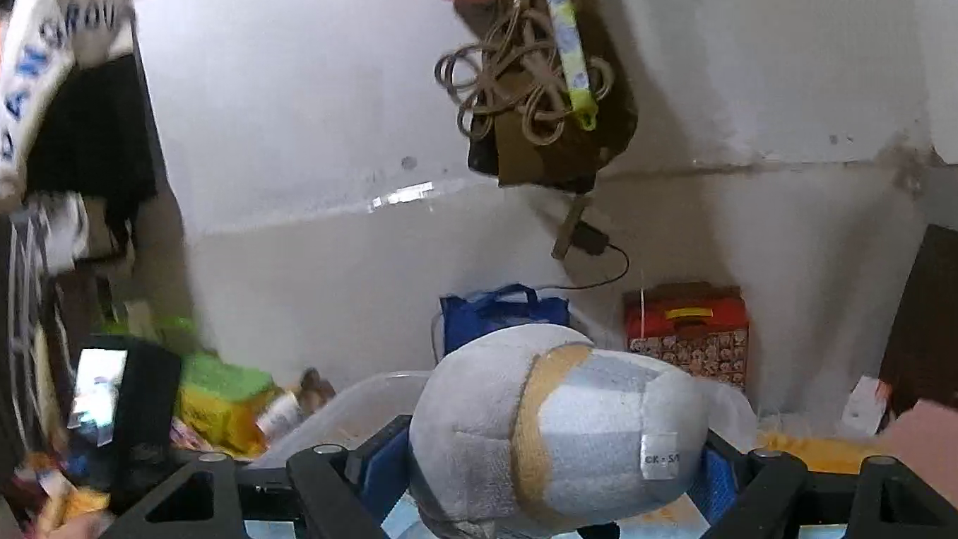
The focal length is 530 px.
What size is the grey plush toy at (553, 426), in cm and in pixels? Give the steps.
Real span ≈ 6.7 cm
Endpoints: (414, 465), (697, 387)
Span in the image = sqrt((697 - 414)^2 + (465 - 387)^2) = 294 px
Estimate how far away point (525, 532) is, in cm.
11.5
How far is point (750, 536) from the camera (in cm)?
6.5
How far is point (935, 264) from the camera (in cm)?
92.2
